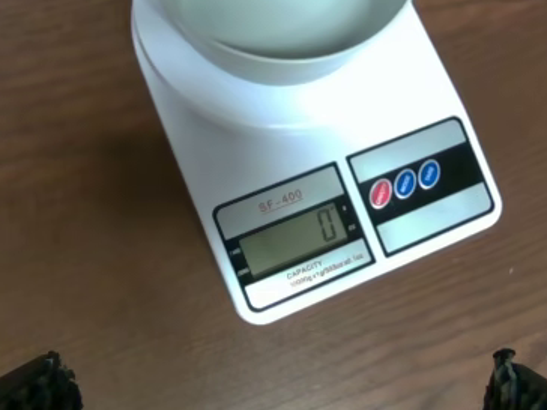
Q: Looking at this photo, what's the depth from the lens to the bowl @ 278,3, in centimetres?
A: 24.6
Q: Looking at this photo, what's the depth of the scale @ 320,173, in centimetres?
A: 24.7
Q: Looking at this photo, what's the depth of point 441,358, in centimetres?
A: 25.0
